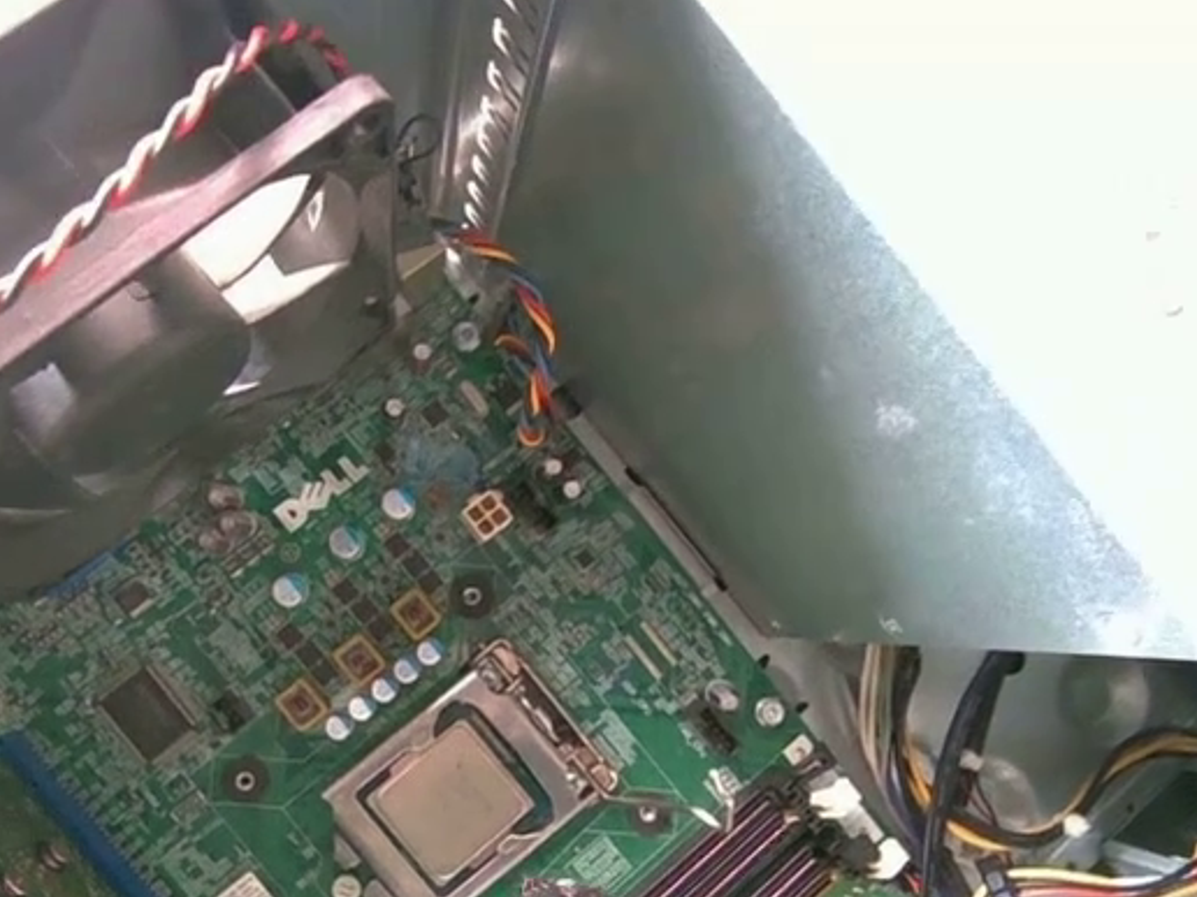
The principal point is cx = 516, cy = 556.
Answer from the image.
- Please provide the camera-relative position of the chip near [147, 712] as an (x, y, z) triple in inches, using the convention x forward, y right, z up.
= (9.2, -3.7, -1.6)
